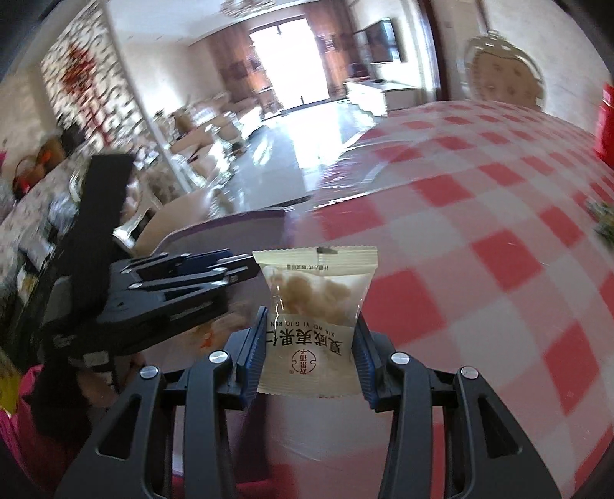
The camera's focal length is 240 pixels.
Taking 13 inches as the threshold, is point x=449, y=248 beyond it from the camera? no
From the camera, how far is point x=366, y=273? Somewhere near 4 inches.
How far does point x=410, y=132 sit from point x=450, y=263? Just about 12 inches.
